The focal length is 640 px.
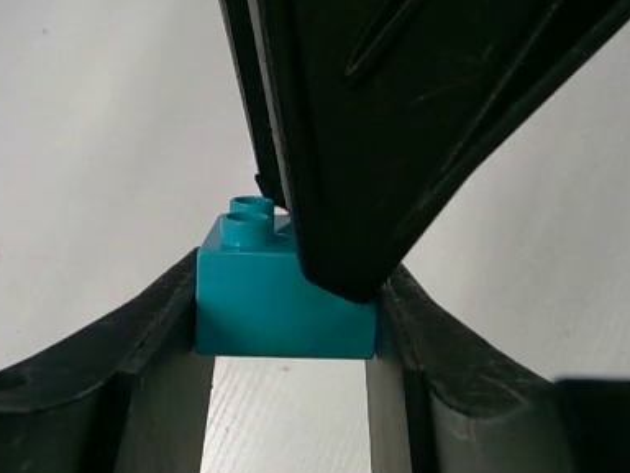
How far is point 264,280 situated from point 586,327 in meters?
0.243

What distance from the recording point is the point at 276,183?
117 mm

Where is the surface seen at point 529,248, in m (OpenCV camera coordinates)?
(0.106, 0.006, 0.318)

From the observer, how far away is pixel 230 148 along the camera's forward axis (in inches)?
13.55

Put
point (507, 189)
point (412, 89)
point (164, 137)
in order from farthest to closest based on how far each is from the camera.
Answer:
1. point (164, 137)
2. point (507, 189)
3. point (412, 89)

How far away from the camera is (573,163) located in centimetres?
32.7

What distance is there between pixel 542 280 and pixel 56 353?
0.884ft

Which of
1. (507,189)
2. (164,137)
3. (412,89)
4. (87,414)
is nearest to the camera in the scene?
(87,414)

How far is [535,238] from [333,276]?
0.245m

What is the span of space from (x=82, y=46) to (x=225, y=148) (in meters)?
0.111

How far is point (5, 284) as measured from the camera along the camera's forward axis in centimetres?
33.6

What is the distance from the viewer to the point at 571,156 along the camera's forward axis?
32.7cm

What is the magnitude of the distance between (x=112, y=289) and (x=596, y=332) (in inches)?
9.40

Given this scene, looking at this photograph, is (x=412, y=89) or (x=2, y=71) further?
(x=2, y=71)

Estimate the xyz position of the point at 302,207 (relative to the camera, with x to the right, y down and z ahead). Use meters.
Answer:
(-0.002, -0.004, 0.092)

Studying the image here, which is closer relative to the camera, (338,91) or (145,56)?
(338,91)

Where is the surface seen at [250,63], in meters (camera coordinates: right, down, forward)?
(-0.012, -0.031, 0.114)

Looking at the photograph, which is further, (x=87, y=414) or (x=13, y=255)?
(x=13, y=255)

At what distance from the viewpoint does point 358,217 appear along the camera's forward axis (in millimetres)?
93

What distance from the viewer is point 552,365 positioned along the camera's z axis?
30.5 centimetres

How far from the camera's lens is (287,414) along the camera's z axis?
1.013 feet

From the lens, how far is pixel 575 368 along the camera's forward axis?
0.303m
